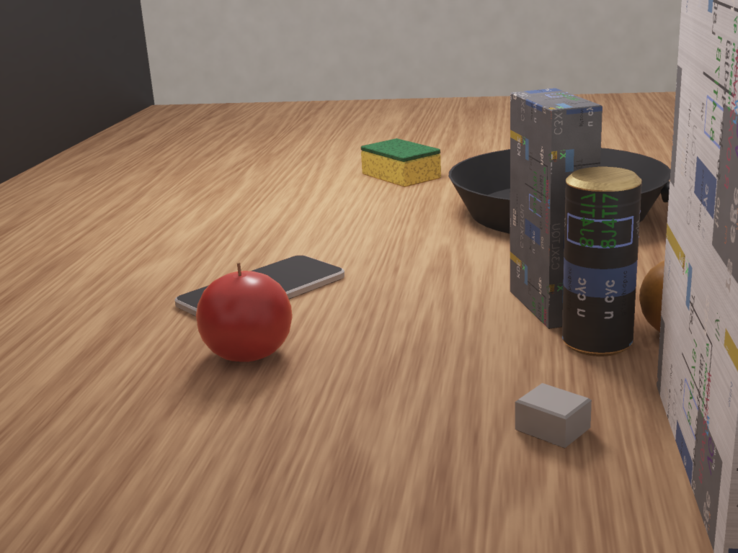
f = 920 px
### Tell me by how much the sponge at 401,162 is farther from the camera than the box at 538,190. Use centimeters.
42.5 cm.

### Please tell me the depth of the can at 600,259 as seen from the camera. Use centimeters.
66.0 cm.

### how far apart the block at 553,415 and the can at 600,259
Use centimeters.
14.1 cm.

